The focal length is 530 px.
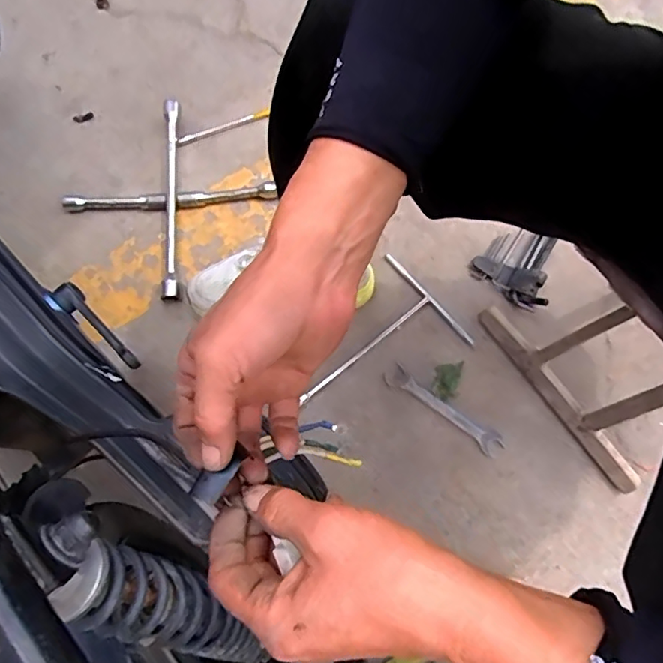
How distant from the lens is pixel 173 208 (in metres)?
0.858

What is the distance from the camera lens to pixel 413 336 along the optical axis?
805 millimetres

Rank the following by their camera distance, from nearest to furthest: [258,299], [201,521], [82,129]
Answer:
[258,299]
[201,521]
[82,129]

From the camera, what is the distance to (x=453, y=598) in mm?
232

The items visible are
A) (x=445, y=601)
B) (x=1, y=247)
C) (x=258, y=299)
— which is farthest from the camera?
(x=1, y=247)

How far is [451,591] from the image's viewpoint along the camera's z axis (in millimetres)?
234

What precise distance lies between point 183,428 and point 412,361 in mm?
534

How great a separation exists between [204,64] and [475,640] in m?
1.015

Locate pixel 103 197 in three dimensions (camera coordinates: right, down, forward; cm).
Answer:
(-37.1, -21.8, 86.9)

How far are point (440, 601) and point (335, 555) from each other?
0.161 feet

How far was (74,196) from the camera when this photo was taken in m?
0.853

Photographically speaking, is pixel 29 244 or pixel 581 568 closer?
pixel 581 568

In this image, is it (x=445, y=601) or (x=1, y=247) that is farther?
(x=1, y=247)

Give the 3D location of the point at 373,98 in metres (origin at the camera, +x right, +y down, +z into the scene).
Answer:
(0.022, -0.125, 0.285)

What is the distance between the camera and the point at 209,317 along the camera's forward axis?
0.914ft

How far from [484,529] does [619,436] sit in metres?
0.241

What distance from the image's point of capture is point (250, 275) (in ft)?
0.912

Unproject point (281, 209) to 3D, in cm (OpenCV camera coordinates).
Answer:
(-2.7, -6.6, 28.7)

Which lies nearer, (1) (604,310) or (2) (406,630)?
(2) (406,630)

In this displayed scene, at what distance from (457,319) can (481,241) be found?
0.143m

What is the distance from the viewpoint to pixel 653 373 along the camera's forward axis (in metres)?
0.784

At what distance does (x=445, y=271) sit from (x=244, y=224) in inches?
13.16

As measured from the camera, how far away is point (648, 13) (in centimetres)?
96.7
